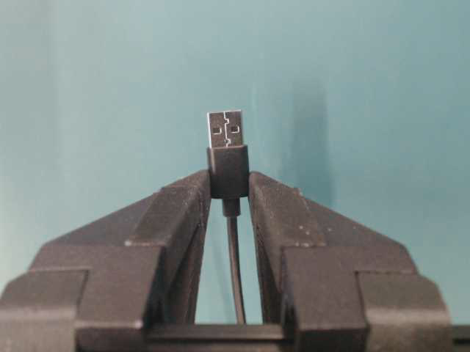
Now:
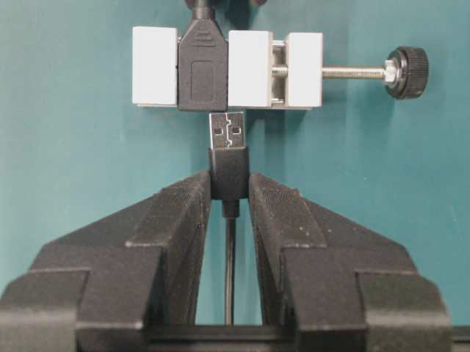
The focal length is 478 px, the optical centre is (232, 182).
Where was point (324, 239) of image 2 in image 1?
on the gripper
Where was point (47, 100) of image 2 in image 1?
out of view
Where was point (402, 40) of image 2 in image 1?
out of view
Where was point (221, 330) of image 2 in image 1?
on the gripper
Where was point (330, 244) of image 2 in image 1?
on the gripper
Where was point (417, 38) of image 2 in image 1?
out of view
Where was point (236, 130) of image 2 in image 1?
moved
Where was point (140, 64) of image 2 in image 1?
out of view
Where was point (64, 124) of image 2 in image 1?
out of view
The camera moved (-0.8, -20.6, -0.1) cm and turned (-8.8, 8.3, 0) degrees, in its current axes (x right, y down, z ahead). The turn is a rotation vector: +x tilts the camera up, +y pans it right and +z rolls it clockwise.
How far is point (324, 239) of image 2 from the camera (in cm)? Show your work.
Same point in image 1: it moves with the camera, so can't triangulate
Depth: about 9.1 cm
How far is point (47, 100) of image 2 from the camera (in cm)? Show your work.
Same point in image 1: out of view, so can't triangulate
Depth: about 17.0 cm
